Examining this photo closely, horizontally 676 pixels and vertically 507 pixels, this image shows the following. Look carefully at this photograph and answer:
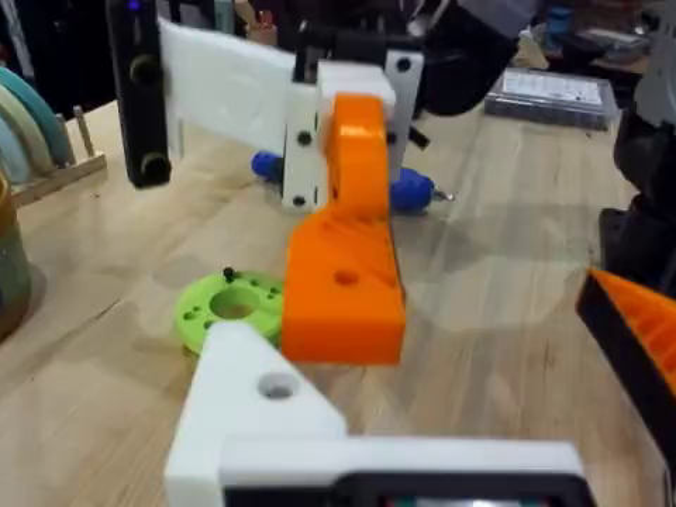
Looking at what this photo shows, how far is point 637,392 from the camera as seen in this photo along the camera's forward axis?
0.161 m

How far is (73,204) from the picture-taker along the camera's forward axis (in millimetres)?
542

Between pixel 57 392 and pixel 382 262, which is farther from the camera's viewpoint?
pixel 57 392

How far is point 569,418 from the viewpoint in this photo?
13.51 inches

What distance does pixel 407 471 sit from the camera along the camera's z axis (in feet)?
0.317

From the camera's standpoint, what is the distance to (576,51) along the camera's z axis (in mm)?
1393

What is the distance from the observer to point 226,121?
1.044 ft

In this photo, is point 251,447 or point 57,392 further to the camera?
point 57,392

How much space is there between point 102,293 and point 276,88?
24.6cm

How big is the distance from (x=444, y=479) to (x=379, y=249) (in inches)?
3.88

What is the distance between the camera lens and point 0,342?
38.0 cm

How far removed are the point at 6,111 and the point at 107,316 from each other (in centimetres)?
25.1

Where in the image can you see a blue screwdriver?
(406, 186)

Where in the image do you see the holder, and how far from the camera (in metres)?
[85, 169], 0.590 metres

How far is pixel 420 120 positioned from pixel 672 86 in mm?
444

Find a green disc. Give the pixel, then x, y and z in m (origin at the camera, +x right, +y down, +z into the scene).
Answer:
(230, 309), at (-0.086, 0.045, 0.412)

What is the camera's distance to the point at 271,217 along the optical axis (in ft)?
1.758

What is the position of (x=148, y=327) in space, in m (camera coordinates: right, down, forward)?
(-0.146, 0.057, 0.398)

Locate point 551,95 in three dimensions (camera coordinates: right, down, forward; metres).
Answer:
(0.340, -0.252, 0.815)
